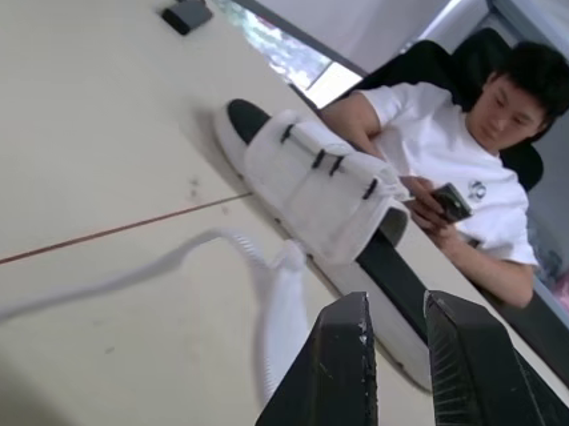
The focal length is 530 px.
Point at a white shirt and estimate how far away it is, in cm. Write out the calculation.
Location: (424, 139)
Edge pixels: (386, 88), (531, 264)
Apparent span = sqrt((531 - 386)^2 + (264 - 88)^2) = 228 px
Real span ≈ 53.3 cm
Depth = focal length * real span / apparent span = 530 * 53.3 / 228 = 123.9 cm
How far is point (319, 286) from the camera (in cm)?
34.8
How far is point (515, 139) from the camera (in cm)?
121.3
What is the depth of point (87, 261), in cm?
21.1
